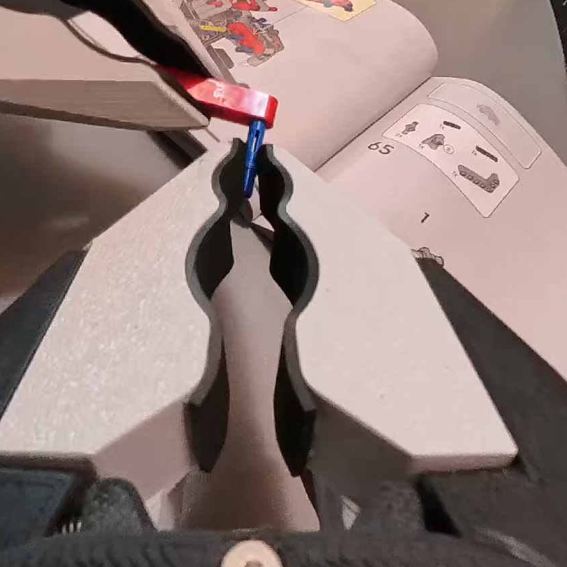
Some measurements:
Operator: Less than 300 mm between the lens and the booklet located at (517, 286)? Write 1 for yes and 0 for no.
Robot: 1
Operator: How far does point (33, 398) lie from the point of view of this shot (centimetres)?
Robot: 7.1 cm
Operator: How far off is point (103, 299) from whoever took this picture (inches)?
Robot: 3.3 in
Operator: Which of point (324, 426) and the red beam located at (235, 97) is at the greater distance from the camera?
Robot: the red beam located at (235, 97)
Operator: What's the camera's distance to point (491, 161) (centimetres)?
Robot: 22.4 cm
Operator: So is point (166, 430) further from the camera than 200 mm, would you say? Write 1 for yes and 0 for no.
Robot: 0
